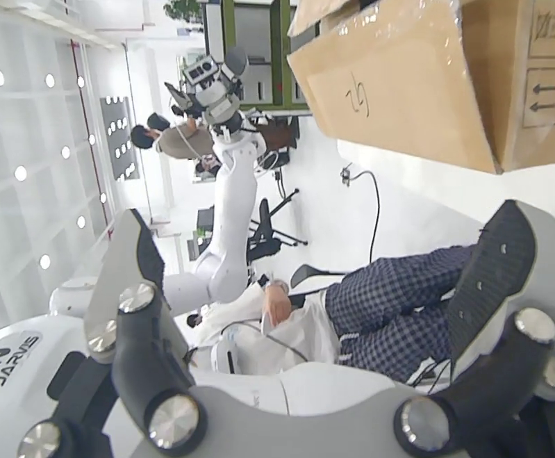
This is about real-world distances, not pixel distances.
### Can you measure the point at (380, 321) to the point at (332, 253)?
About 5.7 ft, straight-line.

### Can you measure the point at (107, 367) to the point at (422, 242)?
About 5.5 ft, straight-line.

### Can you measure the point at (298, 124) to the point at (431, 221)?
About 6.6 ft, straight-line.

